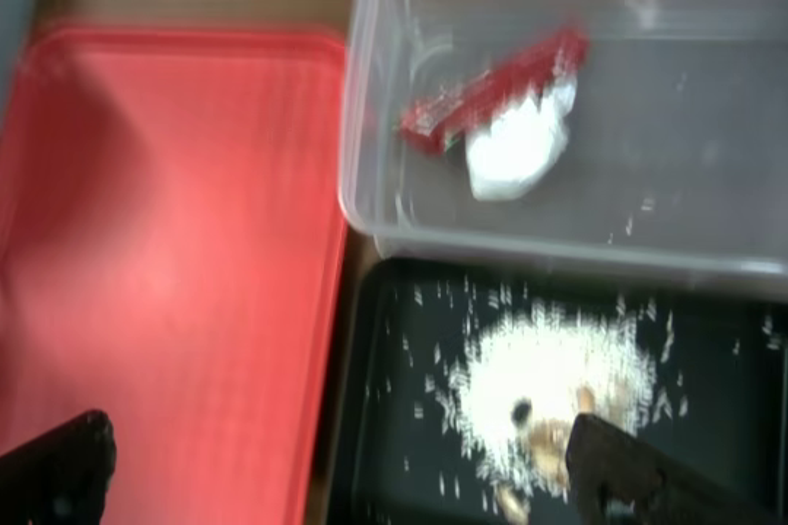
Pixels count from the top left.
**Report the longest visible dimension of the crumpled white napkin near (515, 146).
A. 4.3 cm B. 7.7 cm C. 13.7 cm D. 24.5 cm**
B

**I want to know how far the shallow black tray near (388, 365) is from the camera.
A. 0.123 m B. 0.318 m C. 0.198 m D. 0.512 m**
B

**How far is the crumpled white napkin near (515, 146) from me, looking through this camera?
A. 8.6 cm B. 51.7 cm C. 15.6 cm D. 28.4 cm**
D

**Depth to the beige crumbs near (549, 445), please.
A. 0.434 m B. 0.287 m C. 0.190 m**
B

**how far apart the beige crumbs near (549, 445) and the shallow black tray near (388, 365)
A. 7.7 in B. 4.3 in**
B

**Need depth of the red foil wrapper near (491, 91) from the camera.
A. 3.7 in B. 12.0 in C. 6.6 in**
B

